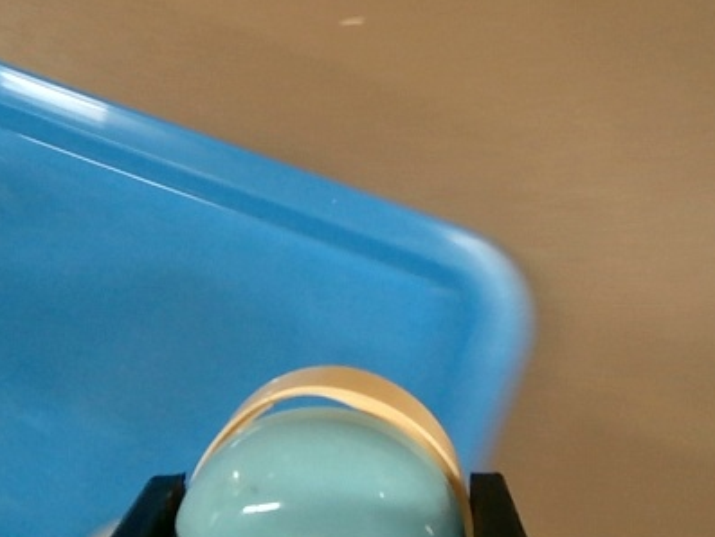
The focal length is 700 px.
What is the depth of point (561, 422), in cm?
28.4
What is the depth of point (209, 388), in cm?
28.0
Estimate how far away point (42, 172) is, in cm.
27.2
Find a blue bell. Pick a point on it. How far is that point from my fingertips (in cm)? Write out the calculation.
Where the fingertips would meet: at (325, 501), depth ≈ 16.4 cm
Blue bell: at (325, 532), depth ≈ 12.0 cm
Ahead = object depth - fingertip depth = 12.0 - 16.4 = -4.4 cm
Right of the fingertips ≈ 0.3 cm
Down from the fingertips ≈ -1.0 cm
Distance = sqrt(ahead^2 + right^2 + down^2) = sqrt((-4.4)^2 + 0.3^2 + (-1.0)^2) = 4.5 cm
